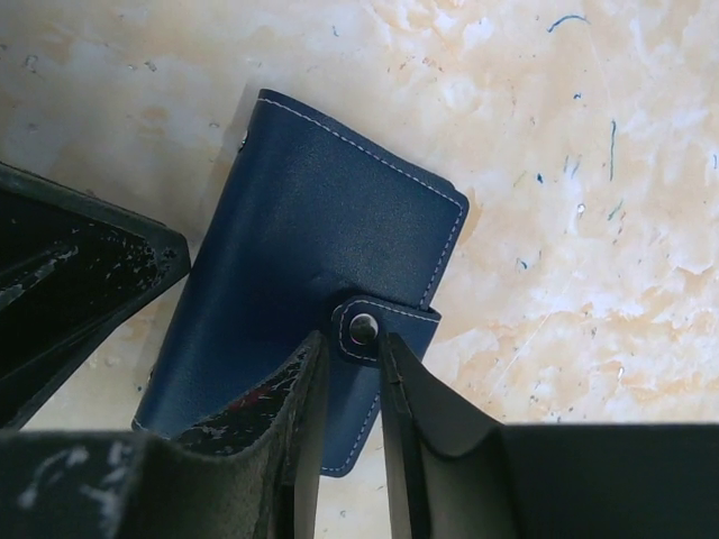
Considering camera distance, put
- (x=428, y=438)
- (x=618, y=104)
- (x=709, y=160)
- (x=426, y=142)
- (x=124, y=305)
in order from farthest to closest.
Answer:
(x=709, y=160) > (x=618, y=104) > (x=426, y=142) > (x=124, y=305) > (x=428, y=438)

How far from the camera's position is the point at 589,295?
0.691ft

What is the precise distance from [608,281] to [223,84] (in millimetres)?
176

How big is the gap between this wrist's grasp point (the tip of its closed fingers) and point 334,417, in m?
0.028

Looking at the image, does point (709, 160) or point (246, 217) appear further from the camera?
point (709, 160)

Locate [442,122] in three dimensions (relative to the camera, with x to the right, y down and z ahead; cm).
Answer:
(2.9, -5.1, 17.0)

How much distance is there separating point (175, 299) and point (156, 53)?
0.070 metres

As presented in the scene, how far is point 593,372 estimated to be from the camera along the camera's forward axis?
0.220 metres

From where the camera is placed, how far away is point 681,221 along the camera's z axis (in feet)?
0.733

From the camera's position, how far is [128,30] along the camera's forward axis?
132 millimetres

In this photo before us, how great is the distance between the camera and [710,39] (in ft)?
0.687

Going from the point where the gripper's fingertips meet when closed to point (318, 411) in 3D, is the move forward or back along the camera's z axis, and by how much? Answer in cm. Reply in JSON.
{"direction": "back", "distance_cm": 2.5}

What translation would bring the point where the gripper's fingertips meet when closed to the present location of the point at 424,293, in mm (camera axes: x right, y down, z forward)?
(23, -13, 11)

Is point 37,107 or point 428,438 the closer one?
point 428,438

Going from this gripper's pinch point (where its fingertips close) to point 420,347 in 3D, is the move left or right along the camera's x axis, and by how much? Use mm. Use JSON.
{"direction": "right", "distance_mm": 22}

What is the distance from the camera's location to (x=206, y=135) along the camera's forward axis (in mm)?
143

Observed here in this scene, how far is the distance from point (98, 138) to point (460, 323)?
13.6cm

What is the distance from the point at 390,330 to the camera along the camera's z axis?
154 millimetres

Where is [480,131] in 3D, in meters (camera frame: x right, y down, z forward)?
(0.044, -0.050, 0.176)

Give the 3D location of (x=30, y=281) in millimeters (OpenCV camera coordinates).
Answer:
(-66, 2, 98)

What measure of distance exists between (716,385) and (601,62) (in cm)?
18.6

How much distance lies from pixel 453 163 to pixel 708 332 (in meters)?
0.178

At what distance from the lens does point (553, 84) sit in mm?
184

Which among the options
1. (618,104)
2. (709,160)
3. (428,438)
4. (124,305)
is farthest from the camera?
(709,160)

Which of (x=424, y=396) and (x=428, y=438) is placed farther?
(x=424, y=396)

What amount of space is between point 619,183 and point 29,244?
210 mm

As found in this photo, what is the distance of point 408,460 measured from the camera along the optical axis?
0.075 m
